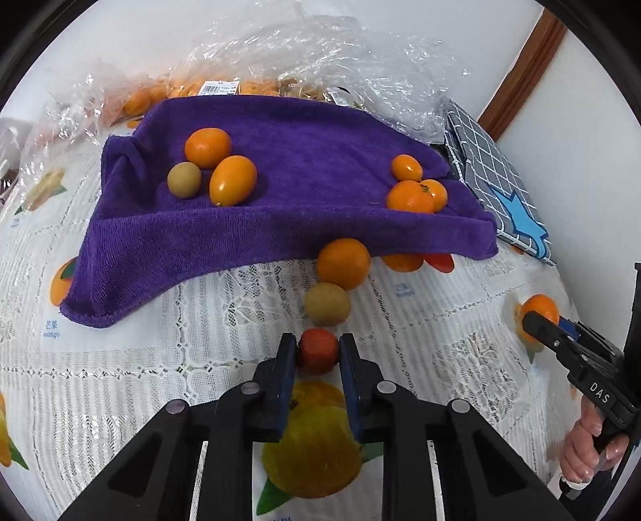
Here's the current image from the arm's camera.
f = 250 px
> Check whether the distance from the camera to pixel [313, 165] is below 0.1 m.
No
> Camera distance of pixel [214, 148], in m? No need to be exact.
Approximately 0.16 m.
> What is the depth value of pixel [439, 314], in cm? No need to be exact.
About 17 cm.
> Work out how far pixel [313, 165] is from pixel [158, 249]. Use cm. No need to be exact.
16 cm
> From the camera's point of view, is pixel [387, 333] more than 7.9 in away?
No
